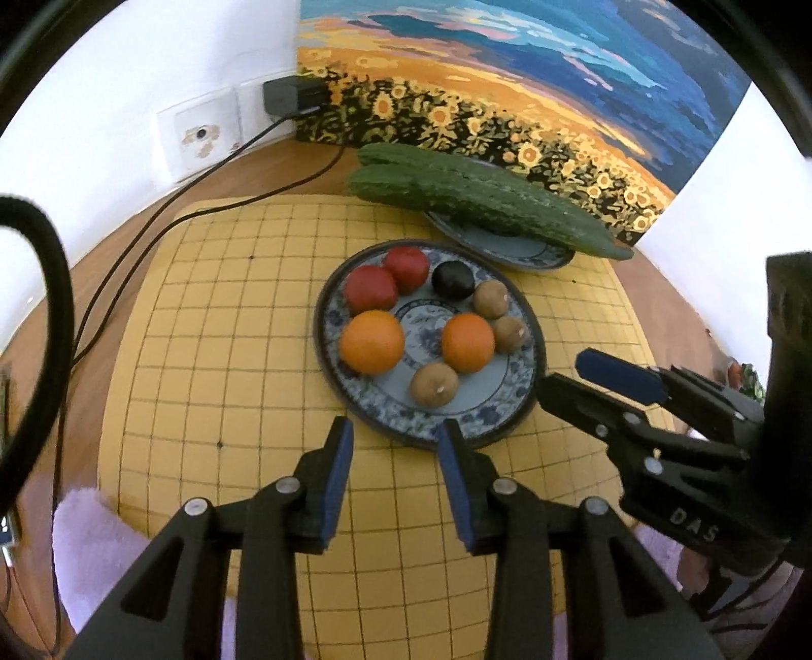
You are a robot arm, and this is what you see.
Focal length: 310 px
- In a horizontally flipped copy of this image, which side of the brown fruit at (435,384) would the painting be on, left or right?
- left
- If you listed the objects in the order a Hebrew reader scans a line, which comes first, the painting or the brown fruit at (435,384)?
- the painting
